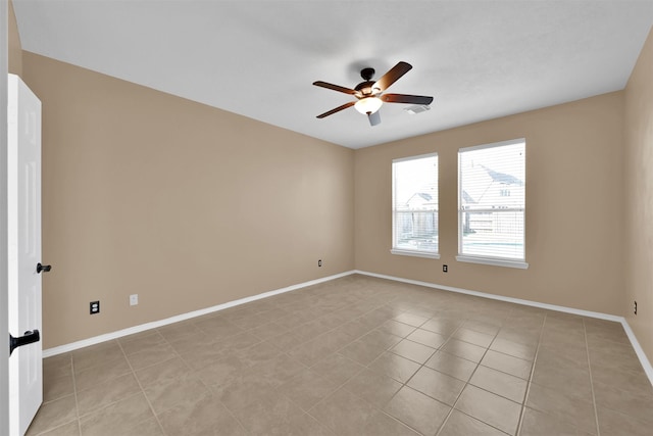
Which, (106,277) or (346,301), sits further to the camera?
(346,301)

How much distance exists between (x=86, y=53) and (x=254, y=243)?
8.97ft

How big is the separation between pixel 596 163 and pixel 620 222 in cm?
74

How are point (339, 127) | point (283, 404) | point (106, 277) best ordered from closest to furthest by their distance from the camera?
point (283, 404) < point (106, 277) < point (339, 127)

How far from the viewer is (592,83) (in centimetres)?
303

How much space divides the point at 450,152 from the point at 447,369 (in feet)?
11.2

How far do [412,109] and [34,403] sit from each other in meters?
4.43

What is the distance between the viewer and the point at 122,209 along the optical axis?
293 cm

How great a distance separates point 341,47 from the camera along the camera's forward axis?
237 centimetres

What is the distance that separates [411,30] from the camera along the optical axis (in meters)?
2.17

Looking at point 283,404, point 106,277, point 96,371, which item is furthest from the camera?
point 106,277

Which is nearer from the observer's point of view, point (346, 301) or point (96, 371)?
point (96, 371)

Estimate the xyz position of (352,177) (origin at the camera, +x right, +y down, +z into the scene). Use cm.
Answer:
(57, -89, 599)

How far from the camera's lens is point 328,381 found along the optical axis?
6.98 feet

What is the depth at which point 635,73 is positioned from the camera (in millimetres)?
2709

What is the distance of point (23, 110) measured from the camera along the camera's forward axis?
5.44 feet

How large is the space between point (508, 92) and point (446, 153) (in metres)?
1.43

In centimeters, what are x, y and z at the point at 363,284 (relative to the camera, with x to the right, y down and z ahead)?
(68, 121, 501)

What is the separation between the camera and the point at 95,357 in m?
2.48

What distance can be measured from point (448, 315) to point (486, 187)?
2062mm

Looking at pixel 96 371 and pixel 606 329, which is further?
pixel 606 329

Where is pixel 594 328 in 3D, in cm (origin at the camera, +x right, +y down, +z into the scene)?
(298, 123, 306)

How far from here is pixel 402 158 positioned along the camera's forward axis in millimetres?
5203
